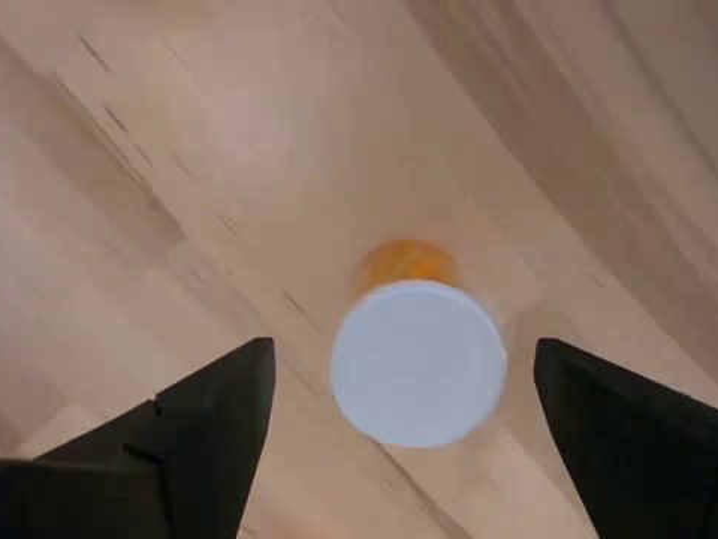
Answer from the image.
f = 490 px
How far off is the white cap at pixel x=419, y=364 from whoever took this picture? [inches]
5 in.
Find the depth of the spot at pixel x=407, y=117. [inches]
7 in.
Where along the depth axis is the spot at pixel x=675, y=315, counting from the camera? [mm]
181 mm.
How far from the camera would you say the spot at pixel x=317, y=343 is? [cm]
19 cm.
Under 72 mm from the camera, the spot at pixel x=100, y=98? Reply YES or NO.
NO.
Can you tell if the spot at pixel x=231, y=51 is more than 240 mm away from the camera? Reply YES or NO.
NO.
